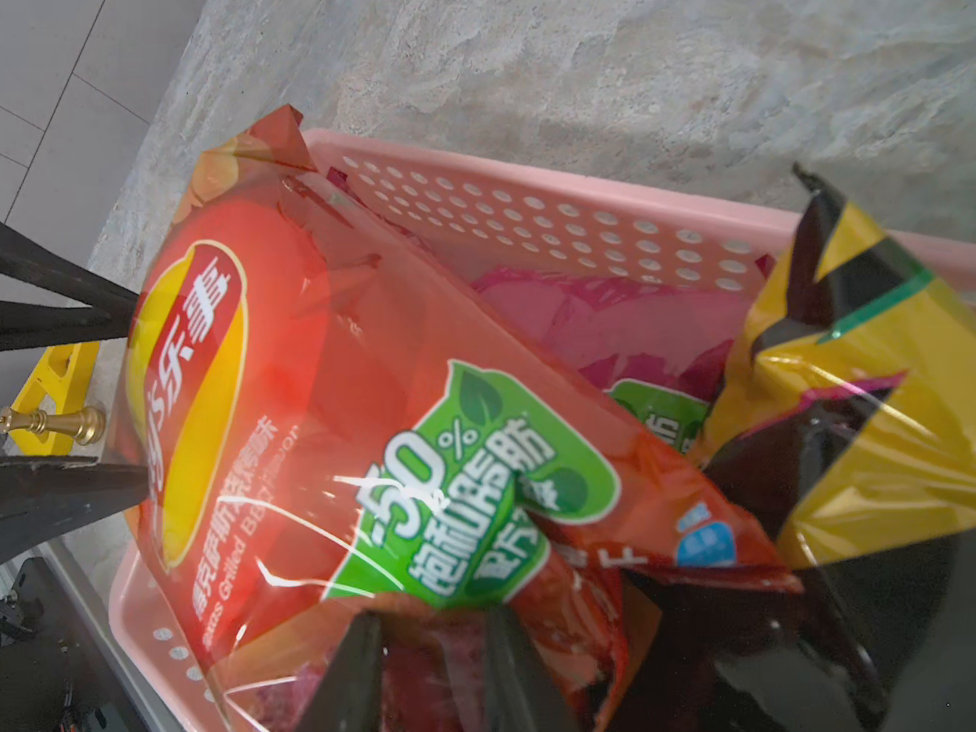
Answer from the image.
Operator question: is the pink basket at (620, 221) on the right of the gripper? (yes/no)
Yes
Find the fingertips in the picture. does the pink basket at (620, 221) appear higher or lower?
Higher
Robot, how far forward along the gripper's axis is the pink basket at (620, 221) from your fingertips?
11.3 cm
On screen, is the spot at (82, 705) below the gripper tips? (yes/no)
Yes
